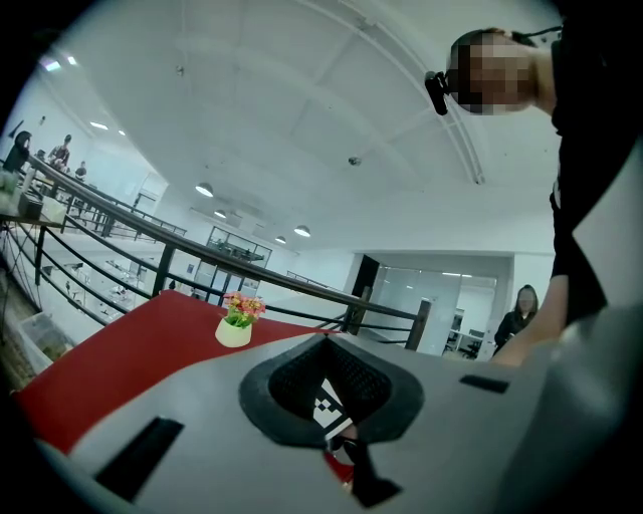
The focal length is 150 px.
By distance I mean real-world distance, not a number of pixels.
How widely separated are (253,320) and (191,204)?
8.44m

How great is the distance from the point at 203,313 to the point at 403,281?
17.015 ft

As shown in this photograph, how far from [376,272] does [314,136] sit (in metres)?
4.51

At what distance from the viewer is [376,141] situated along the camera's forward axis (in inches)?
88.69

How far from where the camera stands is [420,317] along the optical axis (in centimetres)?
203.8

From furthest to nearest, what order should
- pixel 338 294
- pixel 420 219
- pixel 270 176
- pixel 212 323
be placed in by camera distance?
pixel 270 176 > pixel 420 219 > pixel 338 294 > pixel 212 323

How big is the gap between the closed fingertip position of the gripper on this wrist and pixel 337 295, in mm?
1126

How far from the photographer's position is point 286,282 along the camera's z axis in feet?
3.28

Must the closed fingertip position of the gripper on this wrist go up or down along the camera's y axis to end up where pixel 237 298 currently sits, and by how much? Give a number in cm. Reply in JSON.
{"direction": "down", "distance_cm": 8.9}

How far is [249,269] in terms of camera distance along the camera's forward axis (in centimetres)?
88.6

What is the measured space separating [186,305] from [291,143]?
3769 mm

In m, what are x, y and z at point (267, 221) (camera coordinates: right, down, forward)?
(-2.689, -1.747, 7.089)

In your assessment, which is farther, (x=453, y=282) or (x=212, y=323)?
(x=453, y=282)

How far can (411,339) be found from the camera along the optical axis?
2.00 metres

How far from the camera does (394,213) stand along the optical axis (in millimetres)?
3325

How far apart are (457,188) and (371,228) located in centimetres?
216.2

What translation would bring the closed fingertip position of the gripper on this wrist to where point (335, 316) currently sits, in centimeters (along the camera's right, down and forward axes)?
(23.3, 110.7, 269.4)

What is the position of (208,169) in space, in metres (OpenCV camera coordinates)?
(-4.293, -3.312, 4.433)

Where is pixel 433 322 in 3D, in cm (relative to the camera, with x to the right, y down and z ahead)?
(301.2, 179.7, 338.7)

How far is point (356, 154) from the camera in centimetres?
278.9

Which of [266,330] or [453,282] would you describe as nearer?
[266,330]

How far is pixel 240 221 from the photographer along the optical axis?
662.2cm

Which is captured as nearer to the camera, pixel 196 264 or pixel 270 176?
pixel 270 176

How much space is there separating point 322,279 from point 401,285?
274.1cm

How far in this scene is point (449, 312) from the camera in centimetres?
314.7

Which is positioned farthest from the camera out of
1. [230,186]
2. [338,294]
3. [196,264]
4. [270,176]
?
[196,264]

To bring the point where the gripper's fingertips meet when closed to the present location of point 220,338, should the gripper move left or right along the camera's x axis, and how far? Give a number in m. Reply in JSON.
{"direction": "left", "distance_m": 0.359}
